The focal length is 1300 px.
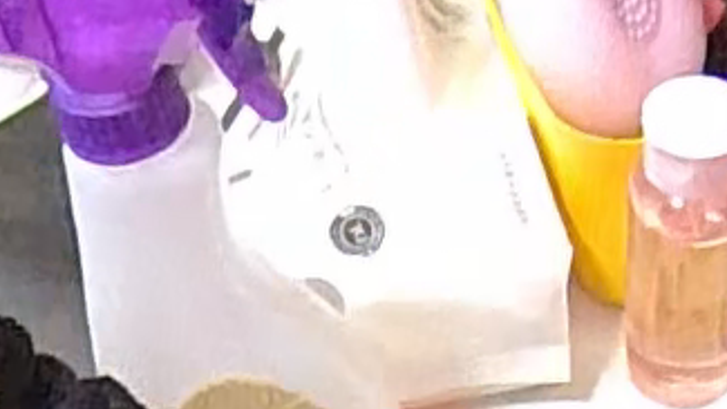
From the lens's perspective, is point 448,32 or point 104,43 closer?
point 104,43

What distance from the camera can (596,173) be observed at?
562 mm

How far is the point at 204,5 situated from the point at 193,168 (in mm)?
59

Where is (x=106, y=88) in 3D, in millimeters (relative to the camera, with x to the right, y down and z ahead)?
(-62, -28, 319)

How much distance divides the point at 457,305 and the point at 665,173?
104 mm

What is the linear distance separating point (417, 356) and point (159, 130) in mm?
217

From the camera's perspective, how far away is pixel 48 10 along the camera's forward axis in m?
0.306

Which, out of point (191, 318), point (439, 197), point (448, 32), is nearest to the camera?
point (191, 318)

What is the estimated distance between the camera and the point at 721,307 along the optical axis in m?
0.516

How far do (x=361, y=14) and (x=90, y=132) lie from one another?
0.221m

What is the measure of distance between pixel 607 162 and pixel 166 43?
0.948 feet

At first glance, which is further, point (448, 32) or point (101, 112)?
point (448, 32)

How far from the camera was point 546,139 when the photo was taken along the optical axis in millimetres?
552

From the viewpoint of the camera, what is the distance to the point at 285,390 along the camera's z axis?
0.419 m

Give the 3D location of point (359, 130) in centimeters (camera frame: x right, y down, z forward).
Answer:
(-0.2, -3.0, 53.7)

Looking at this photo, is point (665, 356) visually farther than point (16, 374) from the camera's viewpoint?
Yes

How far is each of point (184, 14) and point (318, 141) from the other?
0.768 feet

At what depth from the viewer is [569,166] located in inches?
22.15

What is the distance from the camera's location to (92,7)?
1.001ft

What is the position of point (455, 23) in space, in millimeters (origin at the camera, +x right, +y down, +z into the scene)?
(41, -81, 579)

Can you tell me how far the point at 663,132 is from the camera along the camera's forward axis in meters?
0.442

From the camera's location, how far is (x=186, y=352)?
15.53 inches

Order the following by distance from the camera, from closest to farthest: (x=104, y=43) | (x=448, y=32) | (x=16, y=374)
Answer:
(x=16, y=374), (x=104, y=43), (x=448, y=32)
